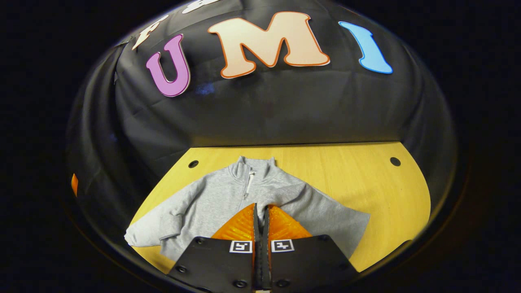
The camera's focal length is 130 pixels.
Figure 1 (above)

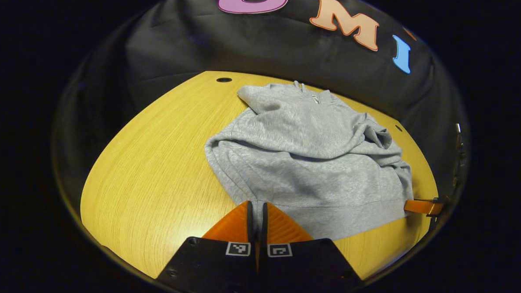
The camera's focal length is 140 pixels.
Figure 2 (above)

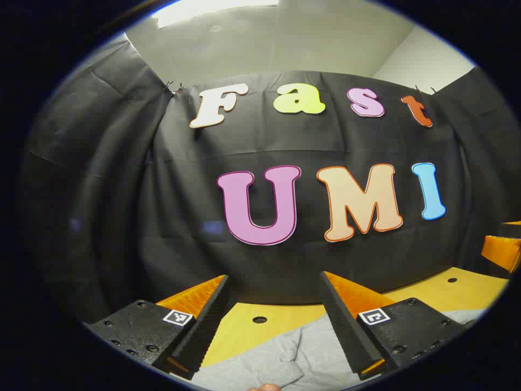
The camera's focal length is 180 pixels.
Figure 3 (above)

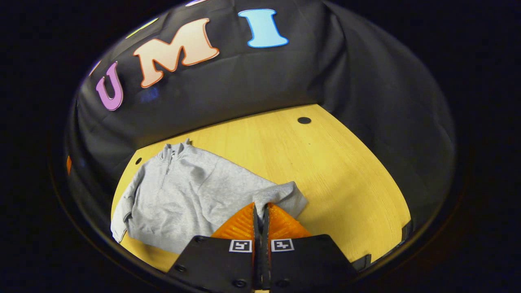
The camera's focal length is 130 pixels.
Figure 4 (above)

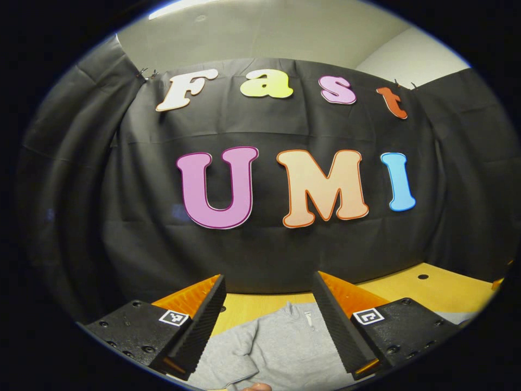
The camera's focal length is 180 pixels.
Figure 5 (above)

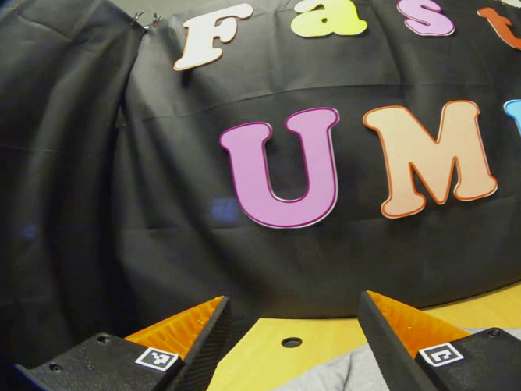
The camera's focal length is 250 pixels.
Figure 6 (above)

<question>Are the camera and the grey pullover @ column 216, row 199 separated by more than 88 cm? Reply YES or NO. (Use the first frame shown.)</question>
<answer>NO</answer>
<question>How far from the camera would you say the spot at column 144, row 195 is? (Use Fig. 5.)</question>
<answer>59.1 cm</answer>
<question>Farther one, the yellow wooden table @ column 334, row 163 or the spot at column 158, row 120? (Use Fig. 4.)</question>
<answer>the spot at column 158, row 120</answer>
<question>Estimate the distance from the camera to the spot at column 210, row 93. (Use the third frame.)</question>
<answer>77.9 cm</answer>
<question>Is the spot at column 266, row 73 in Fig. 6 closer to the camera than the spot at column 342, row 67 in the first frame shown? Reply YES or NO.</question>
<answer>NO</answer>
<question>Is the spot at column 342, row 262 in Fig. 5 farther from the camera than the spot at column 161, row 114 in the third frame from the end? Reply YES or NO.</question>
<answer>YES</answer>
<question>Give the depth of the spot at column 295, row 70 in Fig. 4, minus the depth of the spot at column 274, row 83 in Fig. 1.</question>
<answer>7.3 cm</answer>
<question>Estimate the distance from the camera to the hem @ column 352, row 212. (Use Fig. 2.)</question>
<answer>13.5 cm</answer>
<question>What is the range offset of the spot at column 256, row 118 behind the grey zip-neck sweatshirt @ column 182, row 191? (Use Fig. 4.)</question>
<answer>28.1 cm</answer>
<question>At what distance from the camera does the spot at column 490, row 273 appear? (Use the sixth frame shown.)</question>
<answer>43.8 cm</answer>
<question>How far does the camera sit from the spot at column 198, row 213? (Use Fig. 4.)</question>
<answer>24.7 cm</answer>
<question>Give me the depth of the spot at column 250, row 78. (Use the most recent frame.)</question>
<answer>63.5 cm</answer>
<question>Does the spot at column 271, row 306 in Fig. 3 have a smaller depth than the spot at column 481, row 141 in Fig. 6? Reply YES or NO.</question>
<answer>NO</answer>
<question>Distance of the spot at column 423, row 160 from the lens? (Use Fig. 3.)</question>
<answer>51.6 cm</answer>
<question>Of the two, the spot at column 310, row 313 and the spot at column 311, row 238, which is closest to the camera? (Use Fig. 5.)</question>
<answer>the spot at column 310, row 313</answer>
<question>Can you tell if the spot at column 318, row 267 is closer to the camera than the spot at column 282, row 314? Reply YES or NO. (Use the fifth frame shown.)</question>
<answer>NO</answer>
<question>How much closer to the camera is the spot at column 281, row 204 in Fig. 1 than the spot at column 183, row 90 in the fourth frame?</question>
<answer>29.2 cm</answer>
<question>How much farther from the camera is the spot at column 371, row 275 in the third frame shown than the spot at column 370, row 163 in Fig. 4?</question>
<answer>23.8 cm</answer>
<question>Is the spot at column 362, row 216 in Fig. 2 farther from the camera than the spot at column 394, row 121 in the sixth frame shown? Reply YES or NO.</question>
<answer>NO</answer>
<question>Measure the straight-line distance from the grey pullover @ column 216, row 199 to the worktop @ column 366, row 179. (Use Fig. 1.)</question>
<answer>48.1 cm</answer>
